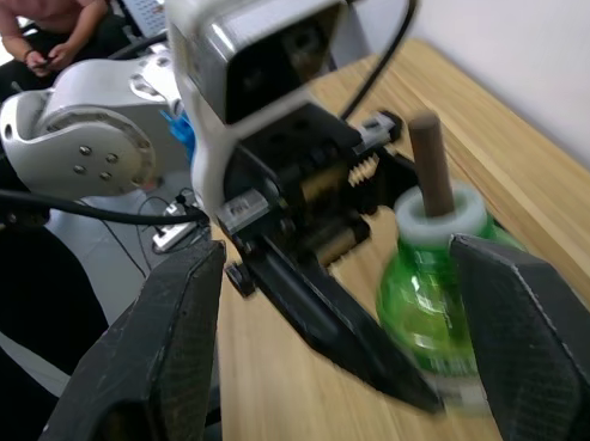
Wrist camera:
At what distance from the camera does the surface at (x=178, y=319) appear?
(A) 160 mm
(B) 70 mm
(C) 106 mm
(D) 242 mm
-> (B) 70 mm
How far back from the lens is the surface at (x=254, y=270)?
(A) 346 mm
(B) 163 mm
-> (B) 163 mm
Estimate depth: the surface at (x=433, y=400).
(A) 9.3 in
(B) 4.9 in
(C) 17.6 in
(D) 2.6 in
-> (B) 4.9 in
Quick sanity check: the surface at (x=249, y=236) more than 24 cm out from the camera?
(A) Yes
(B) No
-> (B) No
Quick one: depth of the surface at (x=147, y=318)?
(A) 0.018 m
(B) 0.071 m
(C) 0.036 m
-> (B) 0.071 m
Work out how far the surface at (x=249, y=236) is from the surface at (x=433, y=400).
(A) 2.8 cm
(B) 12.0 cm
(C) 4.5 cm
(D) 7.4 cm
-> (D) 7.4 cm
